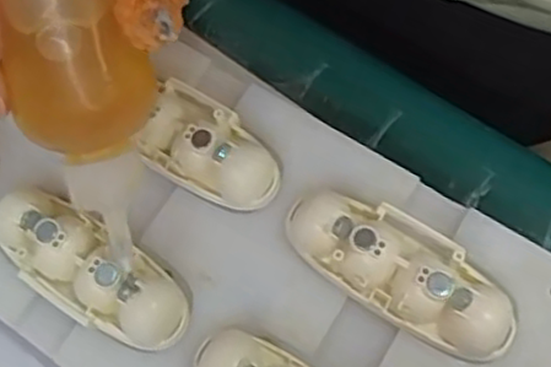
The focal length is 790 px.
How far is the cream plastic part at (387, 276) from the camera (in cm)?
21.1
